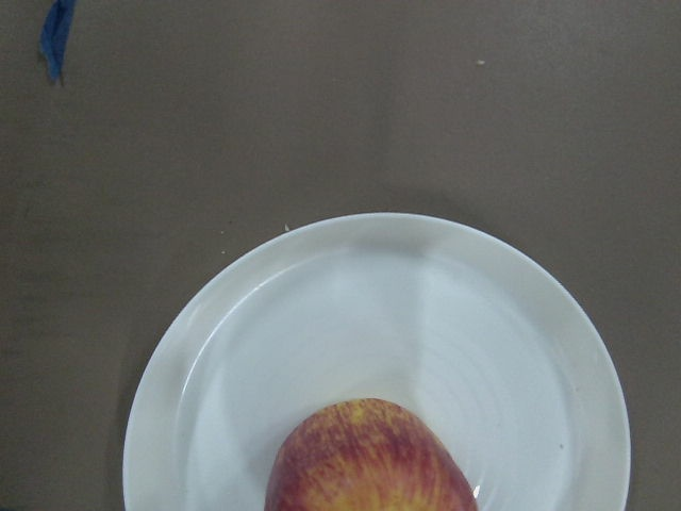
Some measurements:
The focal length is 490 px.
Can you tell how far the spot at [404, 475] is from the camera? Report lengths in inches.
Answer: 5.2 in
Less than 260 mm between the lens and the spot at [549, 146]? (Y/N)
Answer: Y
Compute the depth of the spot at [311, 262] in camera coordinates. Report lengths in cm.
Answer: 18.1 cm
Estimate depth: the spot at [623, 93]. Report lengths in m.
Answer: 0.198 m
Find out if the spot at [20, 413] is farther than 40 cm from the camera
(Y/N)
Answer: N
